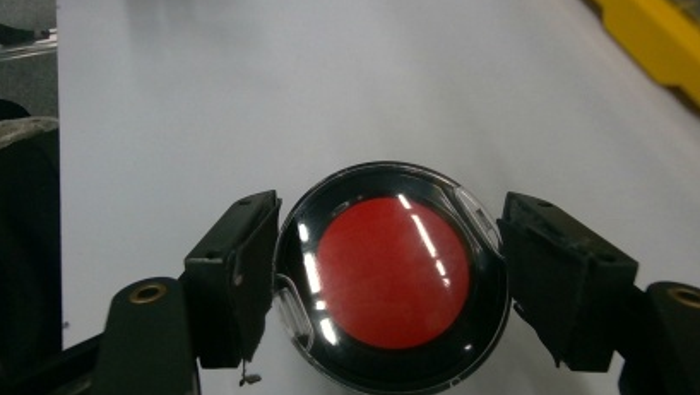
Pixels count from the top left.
### Would you say the spot at 464,282 lies more than 0.2 m from where the camera is? Write 1 for yes and 0 for no.
0

### From where this photo was taken, how far away is the spot at 466,76 in m?
0.208

### How big is the depth gap between the spot at 279,190 and the spot at 153,310 in m?
0.113

### Could you check which is nearer to the camera, the spot at 264,76 or the spot at 303,305?
spot at 303,305

### Guess how far the spot at 370,185 is from the lens. Measure in m.
0.089

### How far would I have to move to get from the spot at 464,282 to the spot at 370,185 in a straight line in m?
0.030

### How far are the spot at 303,305 and the spot at 264,76 from each other in m?
0.158

